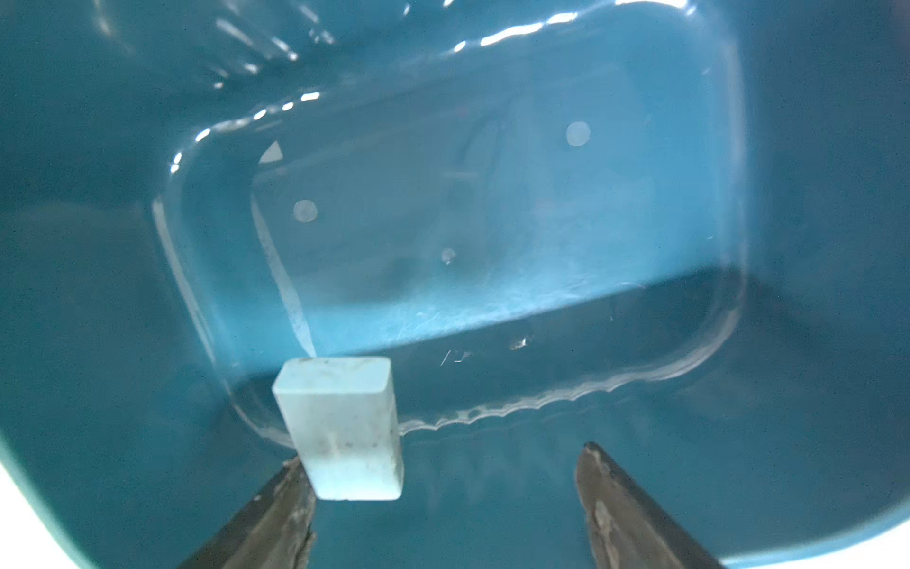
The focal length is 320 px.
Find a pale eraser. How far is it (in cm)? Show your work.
Pixel: (340, 429)
Edge pixels: (290, 435), (397, 422)
Size in the image = sqrt((397 - 290)^2 + (435 - 422)^2) = 108 px
Real size ≈ 2.7 cm
Distance = focal length * real size / size in the image = 320 * 2.7 / 108 = 8.0 cm
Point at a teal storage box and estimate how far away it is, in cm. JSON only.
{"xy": [812, 246], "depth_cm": 10.2}
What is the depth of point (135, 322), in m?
0.112
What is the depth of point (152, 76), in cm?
9.3
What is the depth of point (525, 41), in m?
0.108
